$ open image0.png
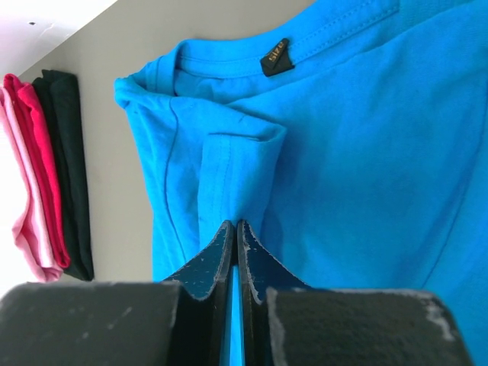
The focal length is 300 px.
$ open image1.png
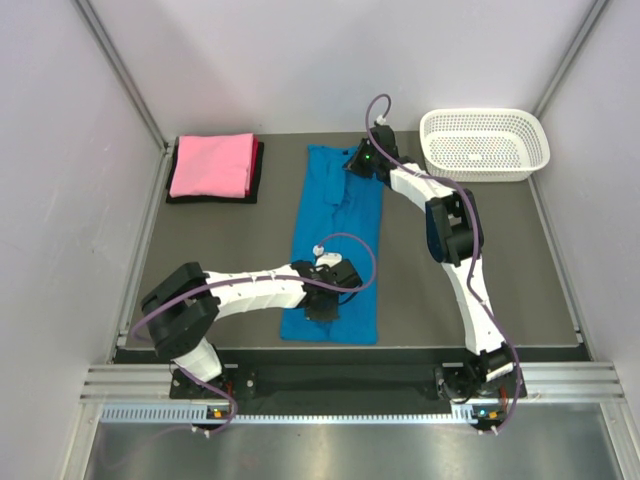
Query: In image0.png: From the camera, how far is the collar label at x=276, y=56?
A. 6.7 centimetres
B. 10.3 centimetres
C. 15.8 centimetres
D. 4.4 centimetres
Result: C
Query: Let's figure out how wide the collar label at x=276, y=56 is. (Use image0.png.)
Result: 1.5 centimetres.
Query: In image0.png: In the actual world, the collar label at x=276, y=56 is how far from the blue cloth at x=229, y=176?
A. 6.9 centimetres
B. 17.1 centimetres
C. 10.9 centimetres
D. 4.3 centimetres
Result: A
